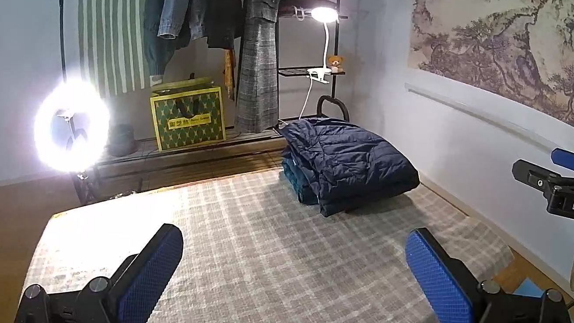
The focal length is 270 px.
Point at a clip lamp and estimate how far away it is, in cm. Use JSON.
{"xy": [324, 15], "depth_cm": 103.3}
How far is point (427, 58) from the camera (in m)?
1.208
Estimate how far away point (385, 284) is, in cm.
46.8
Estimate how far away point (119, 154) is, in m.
1.157
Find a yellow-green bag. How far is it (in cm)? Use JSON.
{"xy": [188, 120], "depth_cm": 119.0}
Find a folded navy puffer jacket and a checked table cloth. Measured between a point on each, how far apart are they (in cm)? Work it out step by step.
Folded navy puffer jacket: pixel (352, 163), depth ~ 65.1 cm
Checked table cloth: pixel (247, 269), depth ~ 51.3 cm
Gap in the image plane ~ 32.0 cm
Depth gap = 65.1 - 51.3 = 13.8 cm
Straight-line distance = sqrt(gap in the image plane**2 + depth gap**2) = sqrt(32.0**2 + 13.8**2) = 34.8 cm
